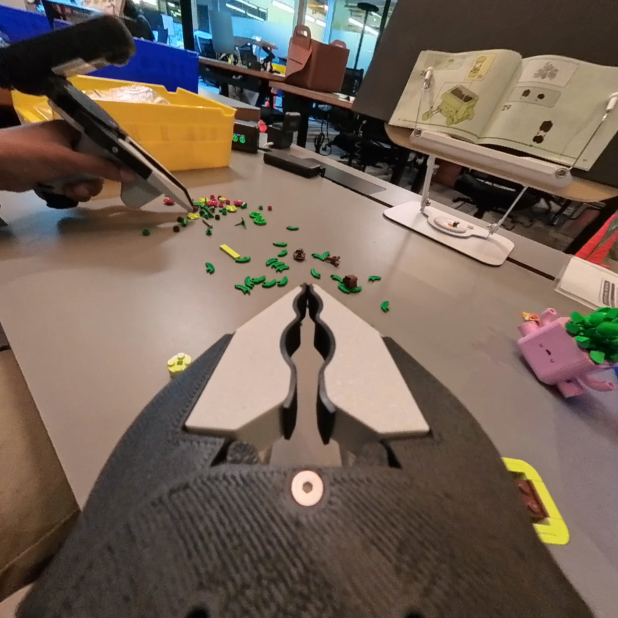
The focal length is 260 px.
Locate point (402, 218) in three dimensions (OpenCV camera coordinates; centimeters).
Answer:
(18.1, -17.6, 50.5)

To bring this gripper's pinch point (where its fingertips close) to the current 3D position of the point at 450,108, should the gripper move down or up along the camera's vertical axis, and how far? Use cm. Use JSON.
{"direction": "up", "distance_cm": 27.3}

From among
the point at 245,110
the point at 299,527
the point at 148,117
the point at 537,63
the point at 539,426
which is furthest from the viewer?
the point at 245,110

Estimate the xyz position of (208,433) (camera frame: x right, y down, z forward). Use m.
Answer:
(-0.025, 0.031, 0.064)

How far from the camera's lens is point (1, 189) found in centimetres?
26.7

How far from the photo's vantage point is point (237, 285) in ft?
0.892

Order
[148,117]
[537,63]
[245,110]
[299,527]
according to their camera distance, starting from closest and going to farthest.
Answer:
1. [299,527]
2. [537,63]
3. [148,117]
4. [245,110]

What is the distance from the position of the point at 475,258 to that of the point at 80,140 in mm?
552

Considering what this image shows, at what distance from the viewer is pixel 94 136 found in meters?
0.263

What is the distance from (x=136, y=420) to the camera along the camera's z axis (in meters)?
0.066

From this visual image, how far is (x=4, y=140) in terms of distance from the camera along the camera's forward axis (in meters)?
0.245

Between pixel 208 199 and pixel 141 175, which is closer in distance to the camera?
pixel 141 175

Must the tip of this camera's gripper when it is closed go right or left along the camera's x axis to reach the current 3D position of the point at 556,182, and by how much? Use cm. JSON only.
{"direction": "right", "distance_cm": 31.1}

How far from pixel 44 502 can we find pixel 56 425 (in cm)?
11.8

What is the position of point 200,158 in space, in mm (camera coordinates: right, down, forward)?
(-211, -291, 503)

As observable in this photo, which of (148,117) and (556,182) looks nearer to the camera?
(556,182)

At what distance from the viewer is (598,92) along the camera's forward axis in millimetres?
302

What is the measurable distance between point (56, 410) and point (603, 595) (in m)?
0.326

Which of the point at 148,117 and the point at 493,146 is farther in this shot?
the point at 148,117

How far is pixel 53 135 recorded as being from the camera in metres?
0.264

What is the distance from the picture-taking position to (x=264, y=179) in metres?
0.544

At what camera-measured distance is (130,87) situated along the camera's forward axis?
1.627 feet

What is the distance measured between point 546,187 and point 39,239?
0.606 m

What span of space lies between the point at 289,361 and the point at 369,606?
5.6cm

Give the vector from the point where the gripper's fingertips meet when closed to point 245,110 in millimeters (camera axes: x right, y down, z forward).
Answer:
(-202, -617, 674)

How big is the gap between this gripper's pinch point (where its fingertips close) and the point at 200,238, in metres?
0.241

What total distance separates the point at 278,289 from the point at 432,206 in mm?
502
